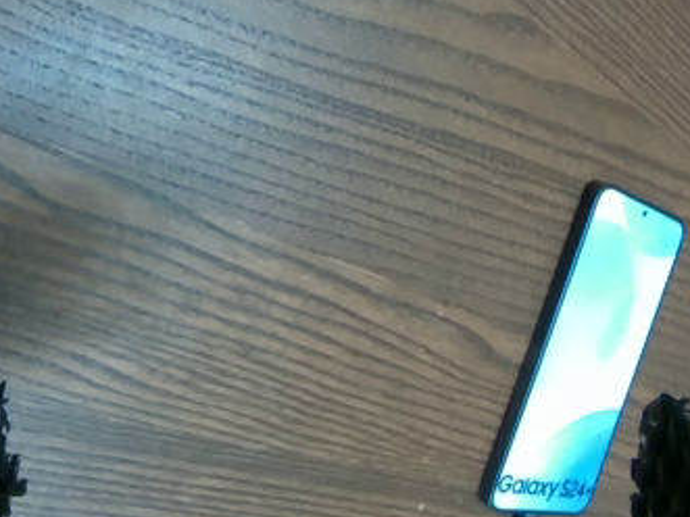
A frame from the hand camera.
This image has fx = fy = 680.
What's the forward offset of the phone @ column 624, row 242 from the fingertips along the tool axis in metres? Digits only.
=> 0.204
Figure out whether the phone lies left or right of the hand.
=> right
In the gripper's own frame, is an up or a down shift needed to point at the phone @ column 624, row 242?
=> down
